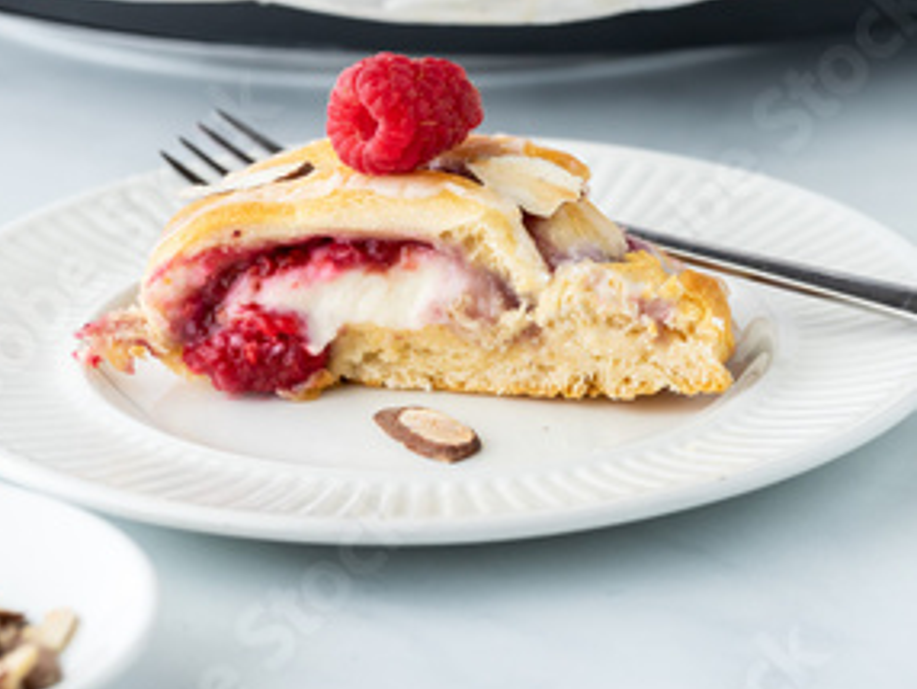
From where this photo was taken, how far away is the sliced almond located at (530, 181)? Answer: about 58.8 centimetres
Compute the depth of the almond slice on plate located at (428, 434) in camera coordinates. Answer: about 56.1 centimetres
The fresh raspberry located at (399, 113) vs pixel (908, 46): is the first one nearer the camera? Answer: yep
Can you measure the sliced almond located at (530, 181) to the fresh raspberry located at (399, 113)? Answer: about 2.6 centimetres
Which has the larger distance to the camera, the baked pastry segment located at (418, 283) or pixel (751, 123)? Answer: pixel (751, 123)
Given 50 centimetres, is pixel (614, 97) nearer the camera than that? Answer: nope
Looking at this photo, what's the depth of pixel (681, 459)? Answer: about 55.0 centimetres
